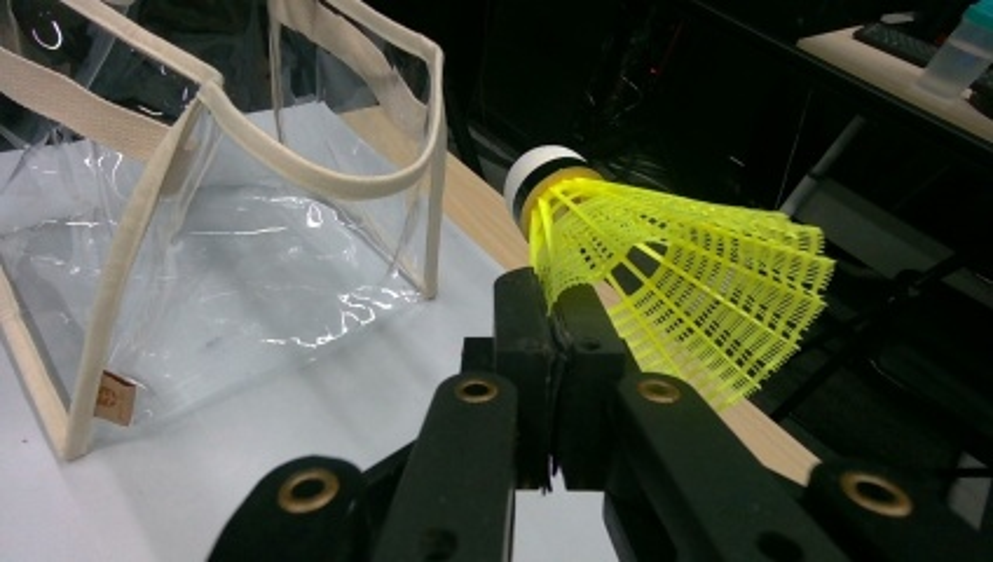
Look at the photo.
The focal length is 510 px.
1. To touch the looping beige handle, would the camera have to travel farther than the small brown tag seen at [113, 399] is from it?
no
2. If the picture stays fixed, which way must the frame move to put the looping beige handle in the centre, left or right?
left
3. If this photo were mirrored left to right, would the looping beige handle end up on the right half?
yes
4. Would a gripper entering from the left border of the photo reach the small brown tag seen at [113, 399] sooner than one entering from the right border?
yes
